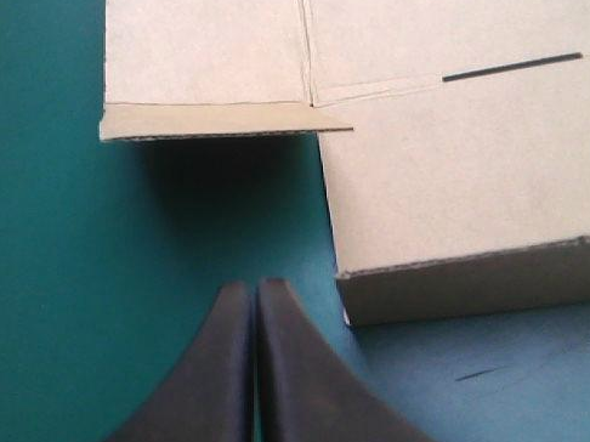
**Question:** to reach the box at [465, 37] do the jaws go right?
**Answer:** yes

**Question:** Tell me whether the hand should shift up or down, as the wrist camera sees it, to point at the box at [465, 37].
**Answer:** up

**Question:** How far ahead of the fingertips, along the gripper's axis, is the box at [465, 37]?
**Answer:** 18 centimeters

